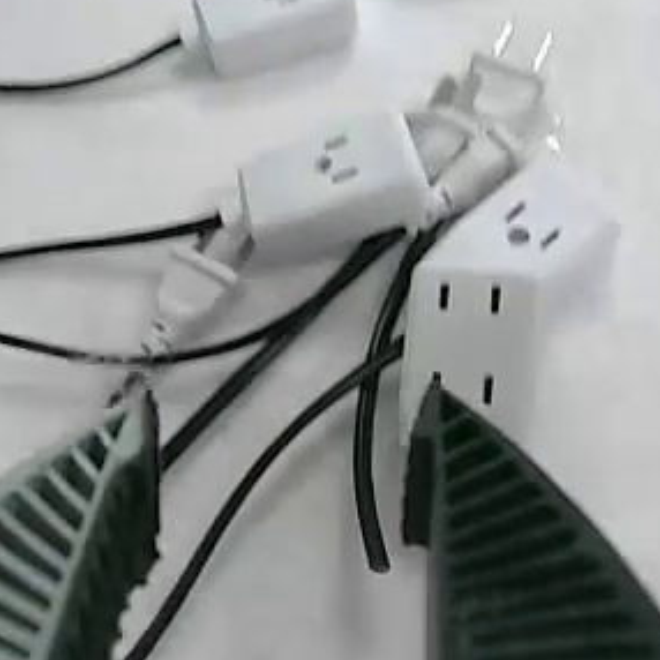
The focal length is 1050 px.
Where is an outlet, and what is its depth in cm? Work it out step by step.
Pixel: (349, 183)
Edge pixels: (242, 219), (419, 160)
Apparent size = sqrt((419 - 242)^2 + (219 - 160)^2) = 187 px
True size: about 4.9 cm
Distance = focal length * true size / apparent size = 1050 * 4.9 / 187 = 27.5 cm
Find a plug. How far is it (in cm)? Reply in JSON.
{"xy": [278, 15], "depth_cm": 30.7}
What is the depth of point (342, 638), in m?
0.233
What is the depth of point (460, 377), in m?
0.252
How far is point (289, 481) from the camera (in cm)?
25.1
